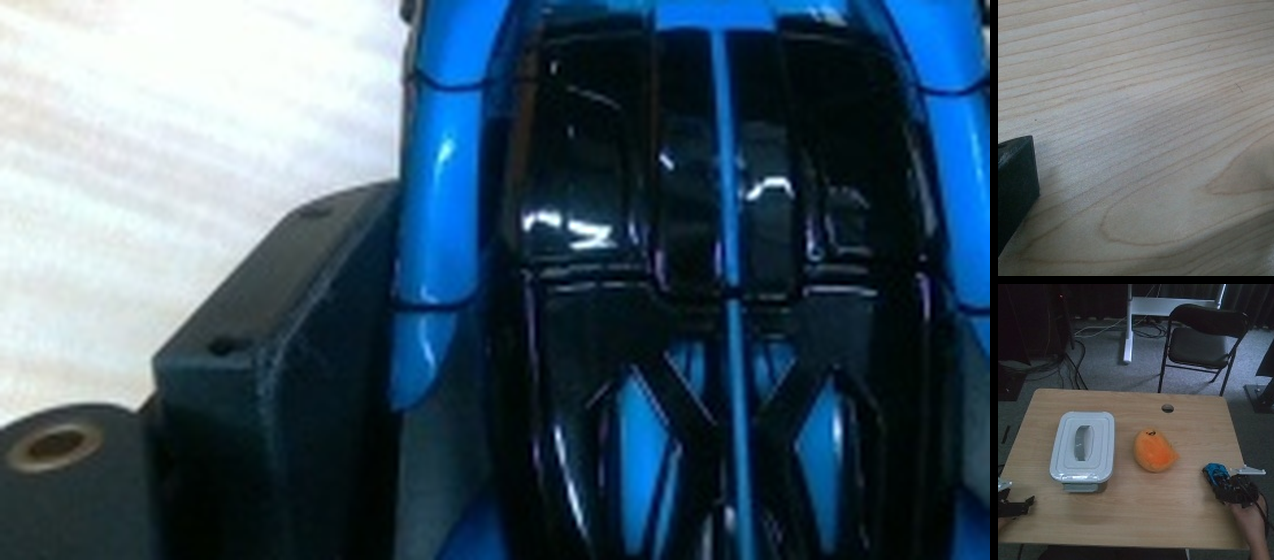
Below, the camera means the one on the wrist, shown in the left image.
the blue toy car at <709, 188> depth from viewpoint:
0.075 m
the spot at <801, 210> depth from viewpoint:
0.074 m
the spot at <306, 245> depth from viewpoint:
0.080 m
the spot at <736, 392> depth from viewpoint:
0.070 m
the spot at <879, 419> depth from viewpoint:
0.070 m
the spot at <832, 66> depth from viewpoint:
0.080 m
